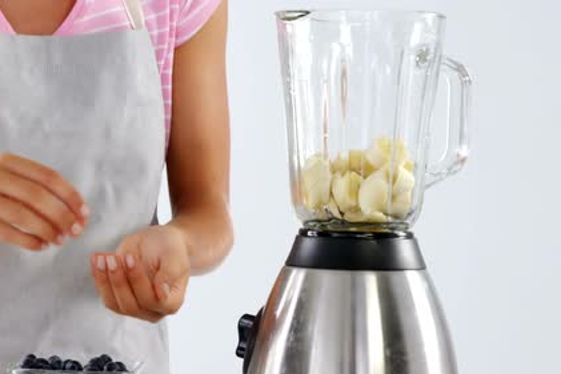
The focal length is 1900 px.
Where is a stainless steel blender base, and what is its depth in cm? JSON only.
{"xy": [357, 341], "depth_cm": 167.2}
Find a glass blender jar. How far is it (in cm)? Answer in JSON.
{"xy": [368, 115], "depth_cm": 179.0}
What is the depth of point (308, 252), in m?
1.707
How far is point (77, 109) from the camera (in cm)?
204.8
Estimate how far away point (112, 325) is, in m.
2.032
